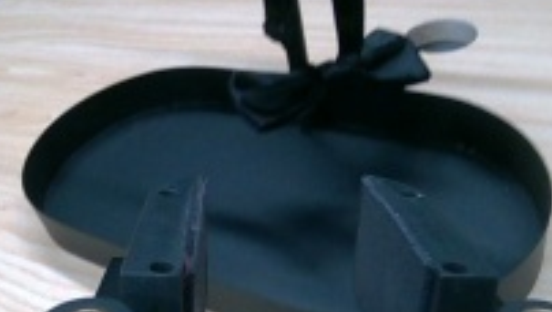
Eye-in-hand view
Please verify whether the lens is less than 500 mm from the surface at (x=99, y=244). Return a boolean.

true

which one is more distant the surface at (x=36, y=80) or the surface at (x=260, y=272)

the surface at (x=36, y=80)

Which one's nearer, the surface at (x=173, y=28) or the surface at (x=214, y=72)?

the surface at (x=214, y=72)

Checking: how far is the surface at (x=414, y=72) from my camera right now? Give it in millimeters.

294 mm

